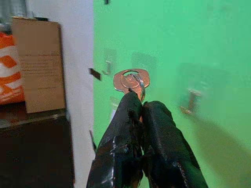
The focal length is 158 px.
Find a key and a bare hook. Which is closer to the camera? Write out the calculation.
Key: pixel (131, 81), depth ≈ 12.0 cm
Bare hook: pixel (191, 102), depth ≈ 16.6 cm
Comparison: 12.0 < 16.6
Closer: key
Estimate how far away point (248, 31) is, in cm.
11.7
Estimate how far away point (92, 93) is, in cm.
42.4
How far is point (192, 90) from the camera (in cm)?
16.3
